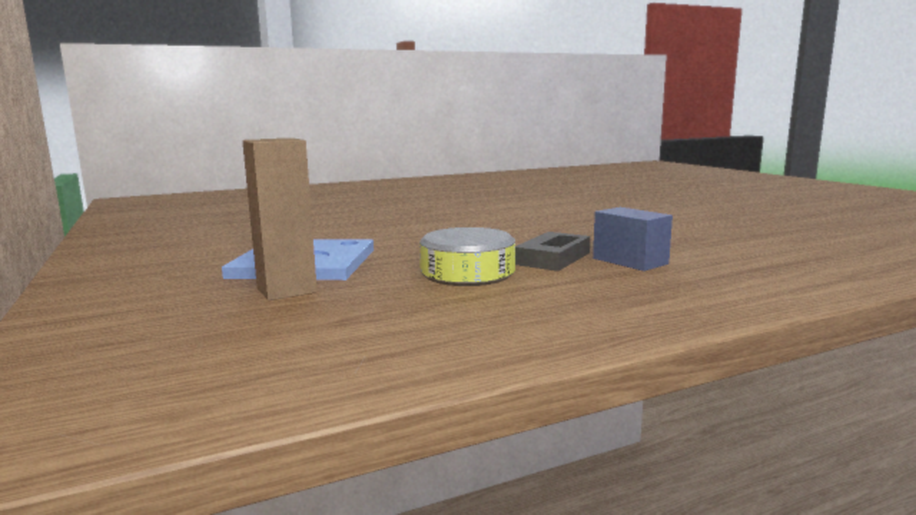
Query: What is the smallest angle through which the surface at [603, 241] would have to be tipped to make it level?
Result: approx. 90°
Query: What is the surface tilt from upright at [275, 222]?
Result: approx. 0°
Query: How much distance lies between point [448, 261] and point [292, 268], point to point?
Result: approx. 5 inches
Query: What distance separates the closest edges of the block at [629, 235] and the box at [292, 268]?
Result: approx. 10 inches
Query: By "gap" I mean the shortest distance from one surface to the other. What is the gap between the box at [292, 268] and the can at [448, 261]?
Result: approx. 4 inches
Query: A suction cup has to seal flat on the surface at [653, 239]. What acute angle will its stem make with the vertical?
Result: approx. 90°
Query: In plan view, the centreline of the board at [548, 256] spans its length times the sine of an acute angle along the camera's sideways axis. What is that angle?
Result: approx. 33°
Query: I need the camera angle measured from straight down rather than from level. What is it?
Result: approx. 76°
